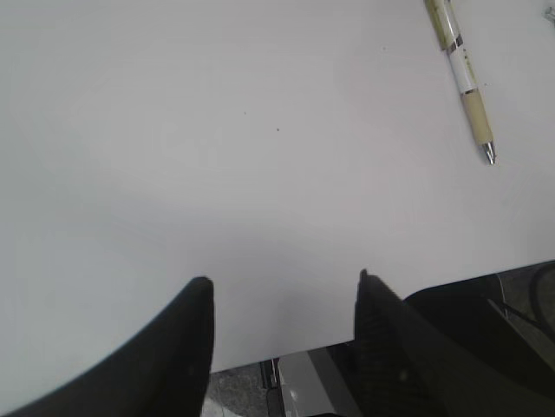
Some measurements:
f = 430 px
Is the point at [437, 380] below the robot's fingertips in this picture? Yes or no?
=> Yes.
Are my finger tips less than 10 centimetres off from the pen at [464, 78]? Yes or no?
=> No.
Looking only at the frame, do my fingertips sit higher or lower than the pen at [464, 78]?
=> Lower.
